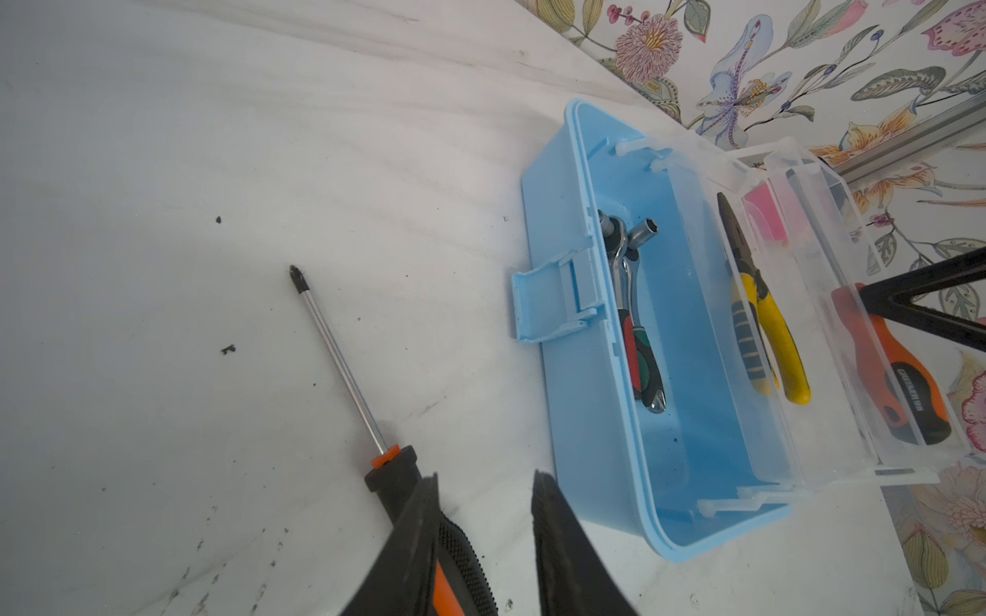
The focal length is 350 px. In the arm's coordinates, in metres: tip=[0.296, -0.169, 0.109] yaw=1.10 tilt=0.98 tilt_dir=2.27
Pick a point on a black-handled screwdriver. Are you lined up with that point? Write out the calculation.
Black-handled screwdriver: at (463, 595)
Where the gripper would land if lowered vertically: (397, 483)
Gap right in the picture ~ 0.030 m
Gap up in the picture ~ -0.041 m
Picture right, in the arm's axes = (cos(yaw), sin(yaw)) = (cos(1.10), sin(1.10)) = (0.454, 0.891)
Picture up, in the arm's axes = (-sin(yaw), cos(yaw)) = (-0.891, 0.454)
Move = gap right * picture right + gap up * picture up = 0.030 * (0.454, 0.891) + (-0.041) * (-0.891, 0.454) = (0.050, 0.008) m
Goal = tip + move = (0.296, -0.169) + (0.050, 0.008) = (0.346, -0.161) m
Distance to move = sqrt(0.050**2 + 0.008**2) = 0.051 m
Lined up (within 0.02 m)? 0.051 >= 0.02, so no
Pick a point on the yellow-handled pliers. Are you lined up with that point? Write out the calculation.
Yellow-handled pliers: at (768, 315)
Where the gripper would land if lowered vertically: (397, 483)
Gap right in the picture ~ 0.255 m
Gap up in the picture ~ 0.101 m
Picture right, in the arm's axes = (cos(yaw), sin(yaw)) = (cos(1.10), sin(1.10)) = (0.454, 0.891)
Picture up, in the arm's axes = (-sin(yaw), cos(yaw)) = (-0.891, 0.454)
Move = gap right * picture right + gap up * picture up = 0.255 * (0.454, 0.891) + 0.101 * (-0.891, 0.454) = (0.026, 0.273) m
Goal = tip + move = (0.296, -0.169) + (0.026, 0.273) = (0.322, 0.104) m
Distance to move = sqrt(0.026**2 + 0.273**2) = 0.274 m
Lined up (within 0.02 m)? 0.274 >= 0.02, so no
